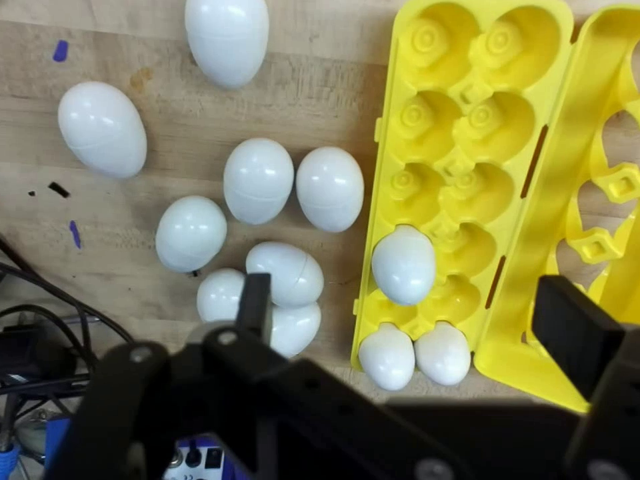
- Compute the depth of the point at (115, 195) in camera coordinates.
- about 13.8 inches
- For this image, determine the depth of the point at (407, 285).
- about 12.9 inches
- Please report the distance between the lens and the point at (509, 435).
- about 3.5 inches
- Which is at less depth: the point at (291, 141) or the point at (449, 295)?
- the point at (291, 141)
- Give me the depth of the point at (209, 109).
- about 12.5 inches
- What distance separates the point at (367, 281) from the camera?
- about 14.1 inches
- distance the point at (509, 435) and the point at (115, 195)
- about 12.8 inches
